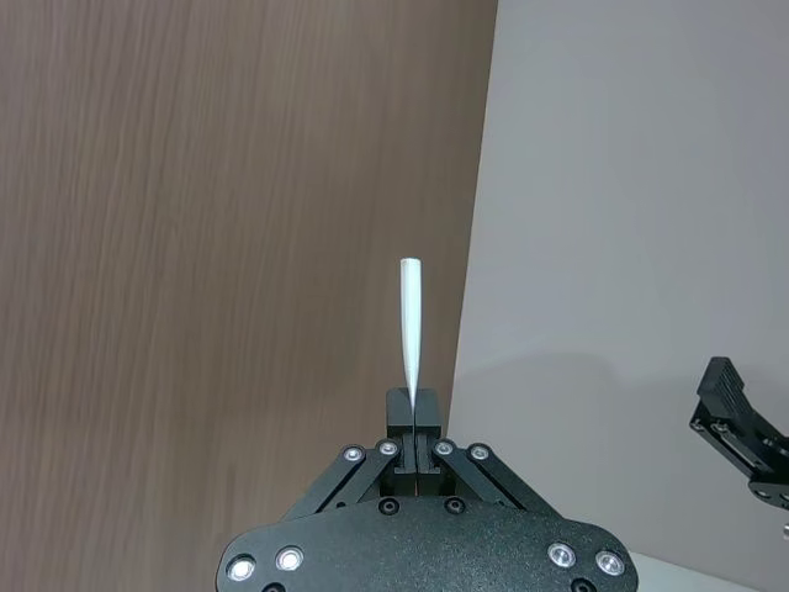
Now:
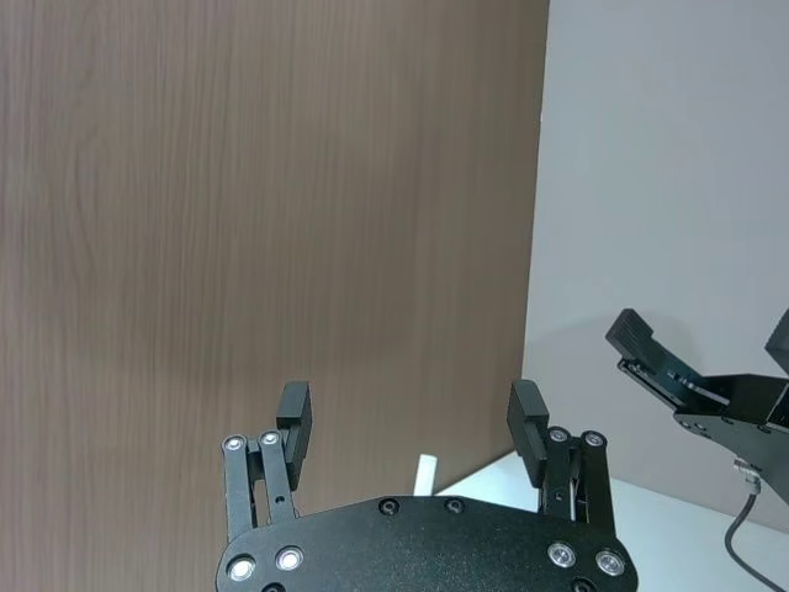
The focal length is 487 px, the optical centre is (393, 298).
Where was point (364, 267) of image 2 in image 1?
[314, 289]
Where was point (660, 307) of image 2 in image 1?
[592, 346]
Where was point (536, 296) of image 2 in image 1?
[469, 330]
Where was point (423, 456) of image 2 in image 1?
hidden
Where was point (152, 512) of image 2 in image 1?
out of view
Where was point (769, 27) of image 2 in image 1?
[692, 93]
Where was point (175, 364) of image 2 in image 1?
[76, 410]
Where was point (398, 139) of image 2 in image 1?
[358, 149]
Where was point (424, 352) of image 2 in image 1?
[367, 389]
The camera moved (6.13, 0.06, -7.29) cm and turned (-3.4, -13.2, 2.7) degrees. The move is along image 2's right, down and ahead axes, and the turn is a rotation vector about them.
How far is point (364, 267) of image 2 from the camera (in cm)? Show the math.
In image 1: (314, 289)
Lens distortion: small
Corrected for the turn = (314, 289) rotated by (3.4, 13.2, -2.7) degrees = (426, 261)
Disparity in x = 426 − 364 = 62 px
Pixels from centre = 426 − 393 = 33 px
Depth = (focal length × move right − pixels from centre × move ahead) / disparity = (487 × 6.13 − 33 × (-7.29)) / 62 = (2985.31 − (-240.57)) / 62 = 3225.88 / 62 = 52.0 cm
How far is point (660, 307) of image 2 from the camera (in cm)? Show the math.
In image 1: (592, 346)
Lens distortion: small
Corrected for the turn = (592, 346) rotated by (3.4, 13.2, -2.7) degrees = (740, 308)
Disparity in x = 740 − 660 = 80 px
Pixels from centre = 740 − 393 = 347 px
Depth = (focal length × move right − pixels from centre × move ahead) / disparity = (487 × 6.13 − 347 × (-7.29)) / 80 = (2985.31 − (-2529.63)) / 80 = 5514.94 / 80 = 68.9 cm
